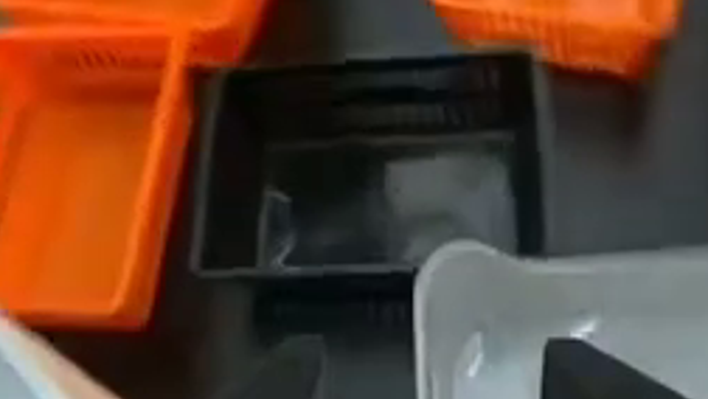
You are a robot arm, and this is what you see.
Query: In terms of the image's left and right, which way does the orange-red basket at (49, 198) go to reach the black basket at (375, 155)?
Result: Right
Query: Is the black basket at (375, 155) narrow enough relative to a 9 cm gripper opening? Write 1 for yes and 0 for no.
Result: 0
